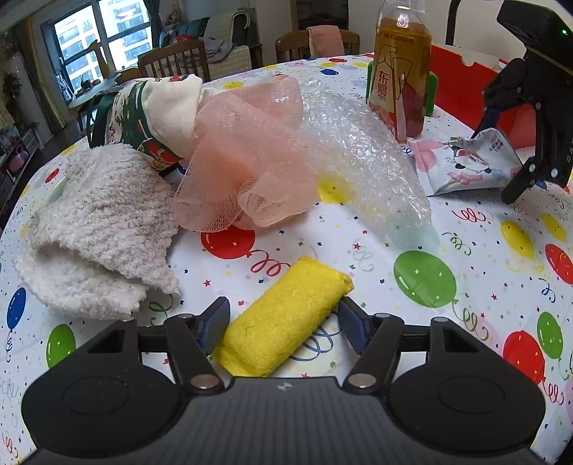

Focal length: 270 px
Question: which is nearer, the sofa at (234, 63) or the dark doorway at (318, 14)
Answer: sofa

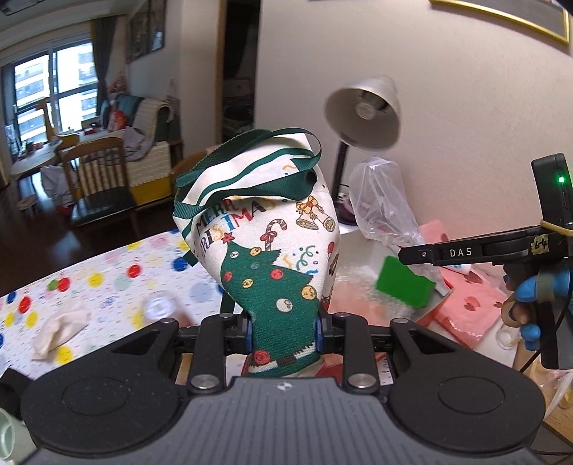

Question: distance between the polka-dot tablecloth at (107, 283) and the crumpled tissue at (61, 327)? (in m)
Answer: 0.154

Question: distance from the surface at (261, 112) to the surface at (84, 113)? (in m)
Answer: 4.066

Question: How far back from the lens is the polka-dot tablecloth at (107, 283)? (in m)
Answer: 0.471

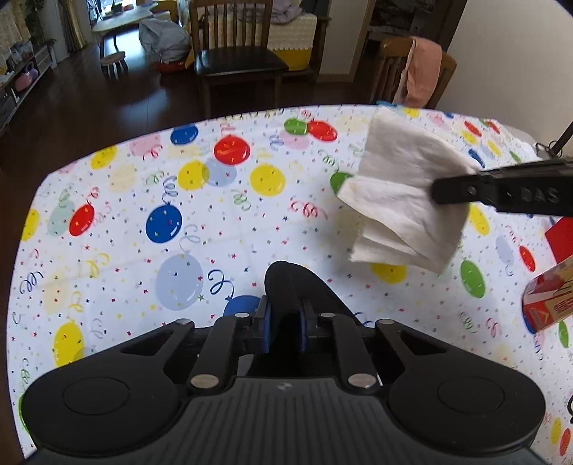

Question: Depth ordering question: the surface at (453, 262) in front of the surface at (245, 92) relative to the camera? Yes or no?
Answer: Yes.

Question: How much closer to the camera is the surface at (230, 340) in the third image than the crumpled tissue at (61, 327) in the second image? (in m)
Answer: 0.253

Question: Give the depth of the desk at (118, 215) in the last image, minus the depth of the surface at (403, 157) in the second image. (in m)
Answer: -0.431

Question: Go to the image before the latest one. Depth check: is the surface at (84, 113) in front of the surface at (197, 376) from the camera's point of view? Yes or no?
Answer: No.

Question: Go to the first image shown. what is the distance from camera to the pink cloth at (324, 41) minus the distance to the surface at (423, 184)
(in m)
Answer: 0.677

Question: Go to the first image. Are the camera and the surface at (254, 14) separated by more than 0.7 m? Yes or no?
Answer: Yes.

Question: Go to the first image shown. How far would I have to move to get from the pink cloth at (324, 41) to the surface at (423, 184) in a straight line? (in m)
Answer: 1.040

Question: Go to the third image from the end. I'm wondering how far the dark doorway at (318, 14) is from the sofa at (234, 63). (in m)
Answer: 2.416

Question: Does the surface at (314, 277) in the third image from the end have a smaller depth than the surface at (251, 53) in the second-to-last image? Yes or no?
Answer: Yes.

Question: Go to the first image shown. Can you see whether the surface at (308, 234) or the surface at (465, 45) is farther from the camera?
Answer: surface at (465, 45)

